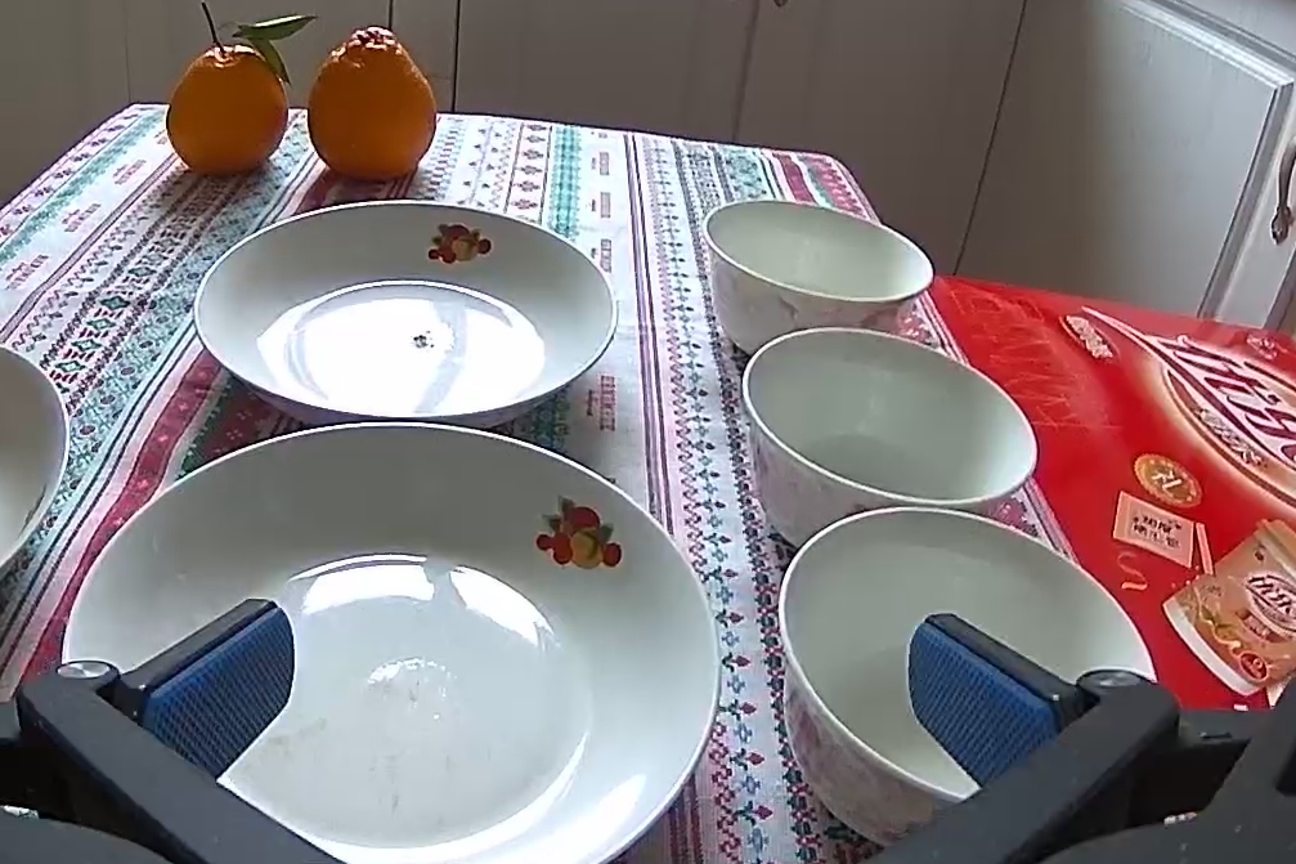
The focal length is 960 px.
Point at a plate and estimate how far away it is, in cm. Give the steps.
Location: (362, 309)
Edges: (194, 308), (615, 318)
Apparent size = √((615 − 194)² + (318 − 308)²) = 421 px
Real size ≈ 18.0 cm
Depth = focal length × real size ÷ apparent size = 960 × 18.0 ÷ 421 = 41.0 cm
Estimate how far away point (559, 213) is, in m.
0.56
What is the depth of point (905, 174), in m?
1.29
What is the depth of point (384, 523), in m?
0.31
